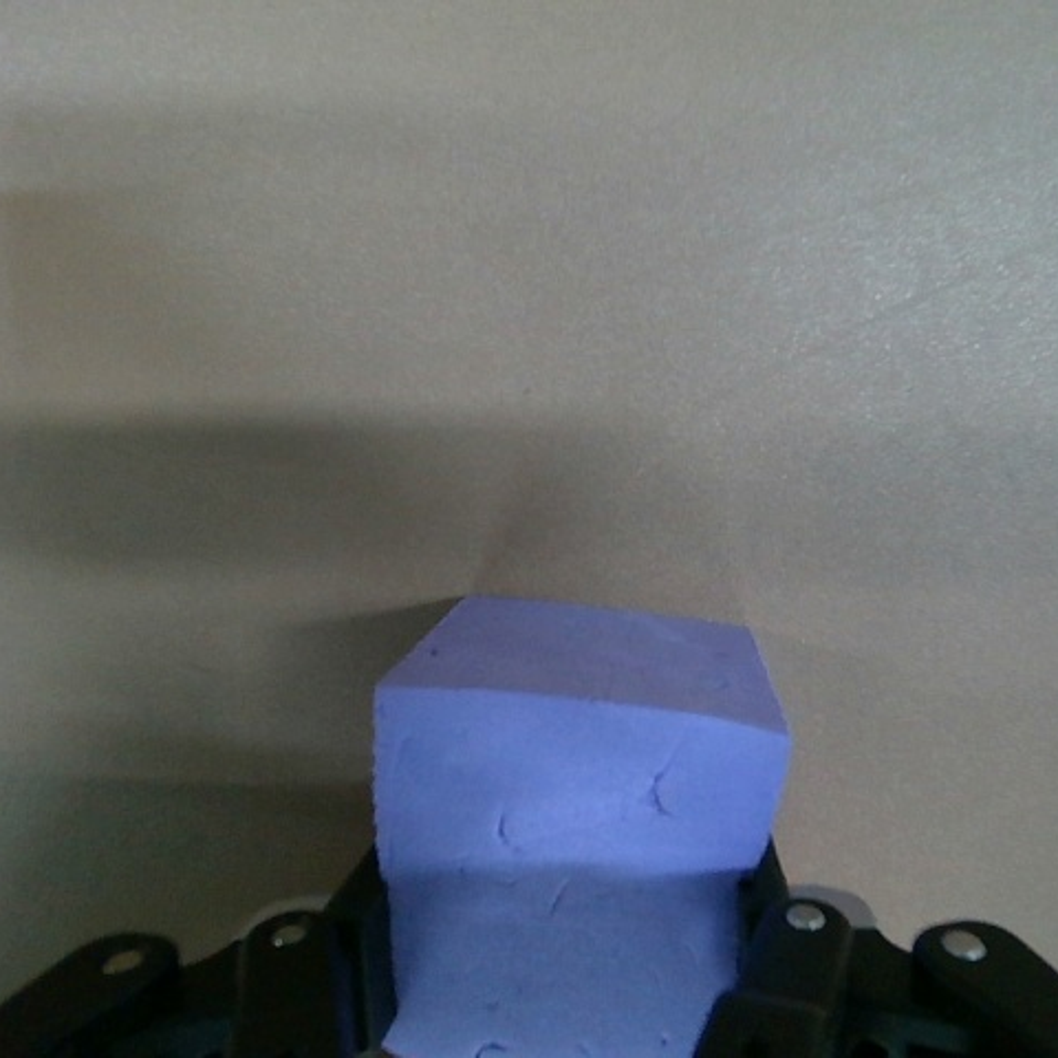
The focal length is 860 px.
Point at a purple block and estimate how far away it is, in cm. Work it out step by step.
Position in the image: (580, 759)
Opposite edges: (378, 827), (770, 827)
Span in the image = 770 - 378 = 392 px
True span ≈ 5.5 cm
Depth = focal length × true span / span in the image = 860 × 5.5 / 392 = 12.1 cm
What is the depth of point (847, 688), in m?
0.18
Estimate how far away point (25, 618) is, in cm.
17.6
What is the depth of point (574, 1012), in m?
0.12
